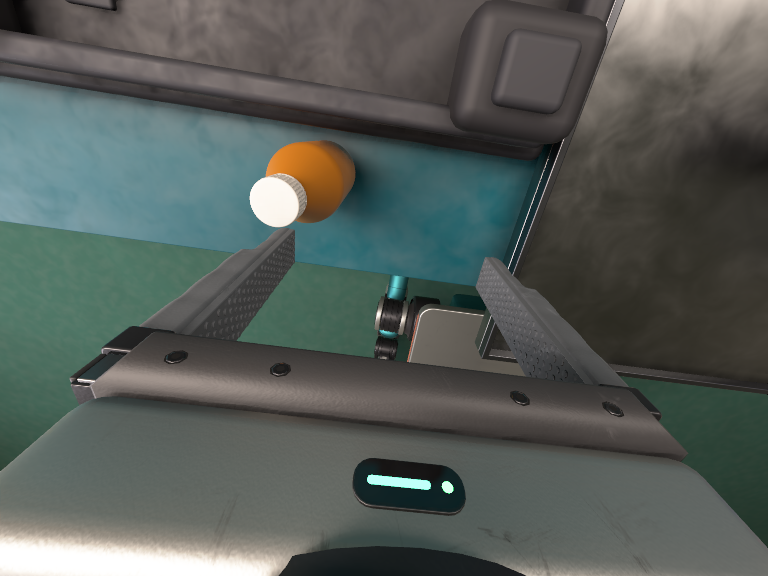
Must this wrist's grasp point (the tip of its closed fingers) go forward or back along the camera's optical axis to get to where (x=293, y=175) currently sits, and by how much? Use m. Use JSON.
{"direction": "forward", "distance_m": 0.022}

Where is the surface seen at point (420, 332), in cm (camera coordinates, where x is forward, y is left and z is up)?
(72.6, -8.8, -10.7)

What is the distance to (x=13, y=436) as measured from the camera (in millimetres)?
1734

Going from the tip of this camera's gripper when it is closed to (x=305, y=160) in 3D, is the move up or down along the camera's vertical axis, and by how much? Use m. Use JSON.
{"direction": "up", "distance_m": 0.084}

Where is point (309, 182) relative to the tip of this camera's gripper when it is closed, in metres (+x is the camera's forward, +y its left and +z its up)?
(0.029, 0.062, 0.063)

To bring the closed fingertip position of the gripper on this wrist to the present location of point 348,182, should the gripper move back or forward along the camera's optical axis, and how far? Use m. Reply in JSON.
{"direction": "forward", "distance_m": 0.107}

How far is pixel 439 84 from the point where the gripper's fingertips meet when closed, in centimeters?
22.3

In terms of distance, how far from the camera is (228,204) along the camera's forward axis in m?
0.40

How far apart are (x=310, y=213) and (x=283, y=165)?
0.04 metres

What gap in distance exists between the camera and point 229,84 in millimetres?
281

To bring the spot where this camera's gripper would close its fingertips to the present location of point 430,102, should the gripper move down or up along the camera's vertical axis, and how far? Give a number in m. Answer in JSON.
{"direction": "up", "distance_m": 0.160}

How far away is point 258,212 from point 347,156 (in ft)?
0.58

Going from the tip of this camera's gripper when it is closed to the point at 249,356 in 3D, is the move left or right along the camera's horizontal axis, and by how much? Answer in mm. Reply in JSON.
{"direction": "left", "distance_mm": 36}

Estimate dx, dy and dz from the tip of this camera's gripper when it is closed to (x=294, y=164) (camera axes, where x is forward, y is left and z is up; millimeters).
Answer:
(31, 74, 78)

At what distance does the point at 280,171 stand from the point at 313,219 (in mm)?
53

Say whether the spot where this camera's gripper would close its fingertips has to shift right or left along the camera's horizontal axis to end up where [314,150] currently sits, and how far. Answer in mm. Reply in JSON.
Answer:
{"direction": "left", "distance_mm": 63}

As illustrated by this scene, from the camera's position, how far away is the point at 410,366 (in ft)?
0.26

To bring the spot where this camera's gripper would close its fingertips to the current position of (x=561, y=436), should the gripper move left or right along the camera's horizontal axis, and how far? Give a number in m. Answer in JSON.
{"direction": "right", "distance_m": 0.035}

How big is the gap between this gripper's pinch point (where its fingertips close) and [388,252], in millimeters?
226

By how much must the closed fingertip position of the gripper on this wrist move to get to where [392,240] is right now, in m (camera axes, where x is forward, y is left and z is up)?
(0.216, -0.009, 0.047)
